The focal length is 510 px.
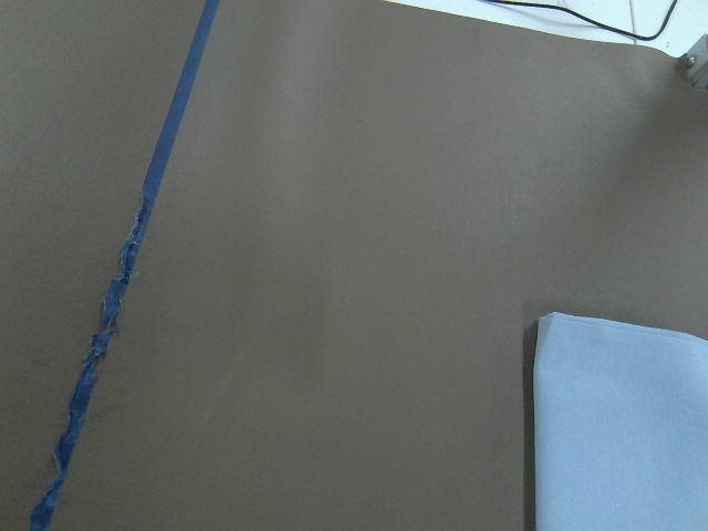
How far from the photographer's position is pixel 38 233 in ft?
0.97

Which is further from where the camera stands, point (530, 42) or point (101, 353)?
point (530, 42)

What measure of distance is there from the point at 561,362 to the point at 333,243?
0.503 ft

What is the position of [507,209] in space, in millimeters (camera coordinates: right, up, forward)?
(101, 39, 340)

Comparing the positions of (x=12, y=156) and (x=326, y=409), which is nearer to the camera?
(x=326, y=409)

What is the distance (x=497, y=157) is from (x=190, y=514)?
285 mm

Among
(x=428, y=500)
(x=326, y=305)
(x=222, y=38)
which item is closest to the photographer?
(x=428, y=500)

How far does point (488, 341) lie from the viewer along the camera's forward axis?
0.30m

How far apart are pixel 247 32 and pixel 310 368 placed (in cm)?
24.5

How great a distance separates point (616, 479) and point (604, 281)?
0.12m

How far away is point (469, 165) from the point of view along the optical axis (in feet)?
1.15

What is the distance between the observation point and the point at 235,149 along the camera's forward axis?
0.33 metres

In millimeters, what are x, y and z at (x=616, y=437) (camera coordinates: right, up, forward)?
(149, -96, 292)

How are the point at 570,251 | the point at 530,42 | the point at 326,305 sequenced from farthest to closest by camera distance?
the point at 530,42 > the point at 570,251 > the point at 326,305

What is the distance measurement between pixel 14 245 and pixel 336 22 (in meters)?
0.26

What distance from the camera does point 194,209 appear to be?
0.31m

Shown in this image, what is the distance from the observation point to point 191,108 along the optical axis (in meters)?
0.34

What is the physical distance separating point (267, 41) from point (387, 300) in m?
0.21

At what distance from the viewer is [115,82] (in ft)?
1.12

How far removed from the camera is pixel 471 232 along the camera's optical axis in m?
0.33

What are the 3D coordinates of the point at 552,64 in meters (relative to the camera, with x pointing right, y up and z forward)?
(0.151, 0.155, 0.391)

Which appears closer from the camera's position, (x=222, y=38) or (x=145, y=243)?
(x=145, y=243)

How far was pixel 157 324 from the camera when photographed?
0.938 ft
